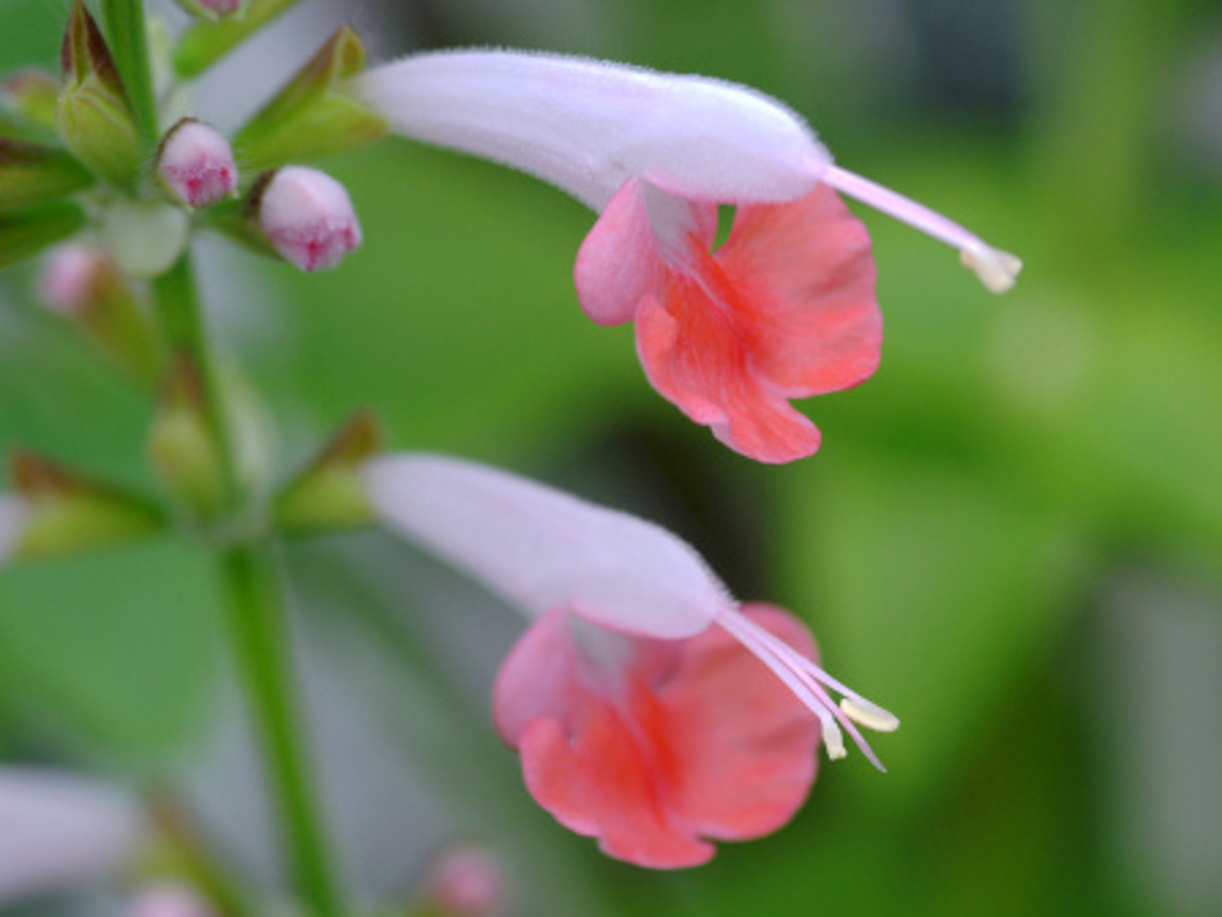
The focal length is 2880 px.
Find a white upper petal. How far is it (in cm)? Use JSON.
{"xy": [598, 126], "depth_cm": 12.3}
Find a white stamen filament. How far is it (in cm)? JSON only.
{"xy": [931, 225], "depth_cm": 12.2}
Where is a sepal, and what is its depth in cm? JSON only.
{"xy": [96, 105], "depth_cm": 11.8}
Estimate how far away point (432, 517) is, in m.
0.134
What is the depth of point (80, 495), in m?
0.136
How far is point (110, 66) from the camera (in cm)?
11.9
